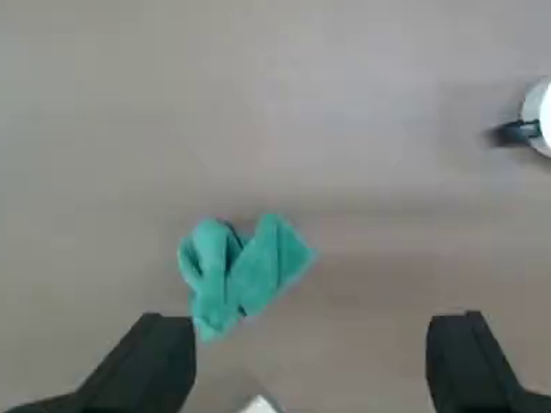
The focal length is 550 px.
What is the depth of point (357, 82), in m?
0.566
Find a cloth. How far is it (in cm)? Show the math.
Position in the image: (240, 268)
Endpoints: (190, 301), (284, 220)
Size in the image = sqrt((284 - 190)**2 + (301 - 220)**2) = 124 px
Real size ~ 12.7 cm
Distance = focal length * real size / size in the image = 550 * 12.7 / 124 = 56.3 cm
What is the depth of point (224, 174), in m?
0.576
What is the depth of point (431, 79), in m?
0.563
